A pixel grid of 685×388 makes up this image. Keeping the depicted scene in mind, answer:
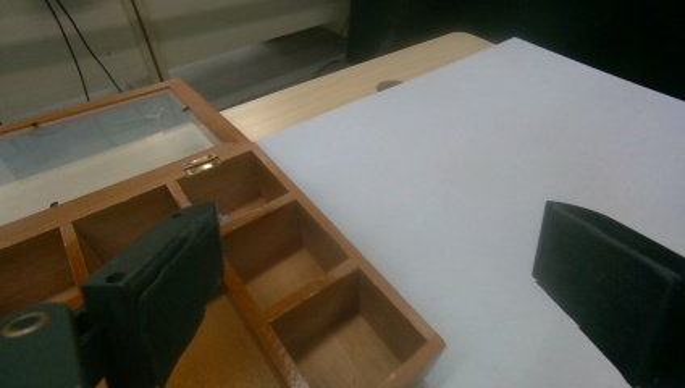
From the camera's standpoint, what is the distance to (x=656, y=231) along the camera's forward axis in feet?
0.947

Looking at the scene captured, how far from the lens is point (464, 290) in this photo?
0.245m

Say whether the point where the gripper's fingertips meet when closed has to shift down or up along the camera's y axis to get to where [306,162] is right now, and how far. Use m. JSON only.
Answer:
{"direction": "up", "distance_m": 0.037}

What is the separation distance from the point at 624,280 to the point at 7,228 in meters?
0.292

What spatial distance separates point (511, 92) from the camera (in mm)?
429

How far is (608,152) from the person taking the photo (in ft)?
1.175

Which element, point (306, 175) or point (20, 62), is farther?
point (20, 62)

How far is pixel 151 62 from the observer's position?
3.951 ft

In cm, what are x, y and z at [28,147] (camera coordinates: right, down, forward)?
(-29.1, -4.3, 32.1)

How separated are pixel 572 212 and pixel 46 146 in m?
0.415

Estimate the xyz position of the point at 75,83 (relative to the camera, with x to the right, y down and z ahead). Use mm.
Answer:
(-834, -346, 1083)

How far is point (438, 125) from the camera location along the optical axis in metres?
0.378

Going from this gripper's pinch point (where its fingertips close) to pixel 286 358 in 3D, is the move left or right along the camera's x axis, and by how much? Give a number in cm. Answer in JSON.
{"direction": "left", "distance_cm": 3.6}

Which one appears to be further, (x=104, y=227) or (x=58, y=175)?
(x=58, y=175)

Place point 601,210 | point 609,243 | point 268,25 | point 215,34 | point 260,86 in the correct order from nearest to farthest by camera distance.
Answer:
point 609,243 → point 601,210 → point 215,34 → point 268,25 → point 260,86

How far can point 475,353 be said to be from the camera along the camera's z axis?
21.6 centimetres

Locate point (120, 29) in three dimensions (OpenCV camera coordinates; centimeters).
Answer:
(-69.9, -51.7, 109.3)

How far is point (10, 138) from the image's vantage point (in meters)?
0.317

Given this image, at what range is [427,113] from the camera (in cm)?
39.2

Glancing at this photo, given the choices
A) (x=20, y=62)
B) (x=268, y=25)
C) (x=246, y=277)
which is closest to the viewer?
(x=246, y=277)

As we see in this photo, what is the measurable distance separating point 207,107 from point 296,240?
0.540ft

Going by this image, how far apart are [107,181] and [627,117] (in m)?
0.559

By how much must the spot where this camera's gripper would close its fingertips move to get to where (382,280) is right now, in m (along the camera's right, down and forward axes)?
(0.012, 0.040, 0.078)

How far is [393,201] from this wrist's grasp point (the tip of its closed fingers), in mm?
189

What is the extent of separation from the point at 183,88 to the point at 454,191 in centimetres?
29.4

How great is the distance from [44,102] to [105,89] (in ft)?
0.554

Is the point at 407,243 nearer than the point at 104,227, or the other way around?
the point at 104,227
